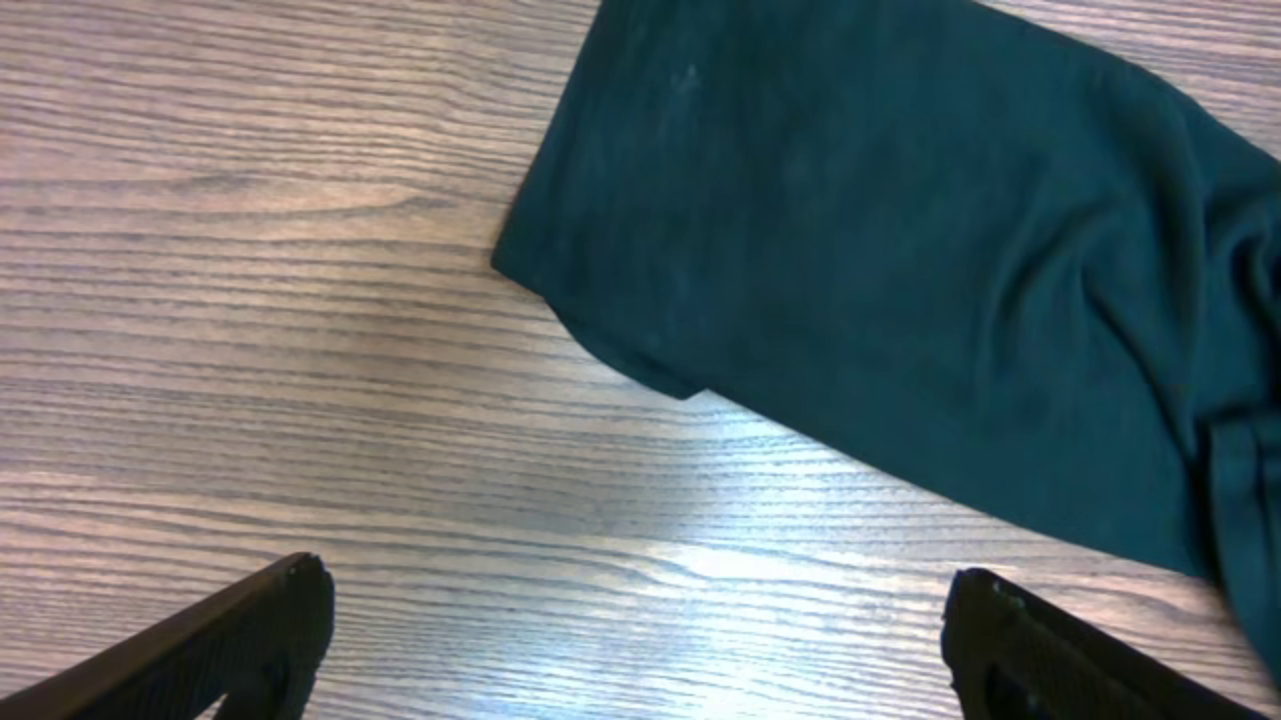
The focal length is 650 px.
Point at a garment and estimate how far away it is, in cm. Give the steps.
Location: (887, 221)
Edges: (882, 467), (1079, 44)
Span in pixels = √((1079 - 882)² + (467 - 44)²) = 467 px
True span ≈ 17.9 cm
Depth = focal length × true span / span in pixels = 650 × 17.9 / 467 = 24.9 cm
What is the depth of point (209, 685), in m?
0.070
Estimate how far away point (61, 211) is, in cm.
23.8
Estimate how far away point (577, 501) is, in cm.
25.2
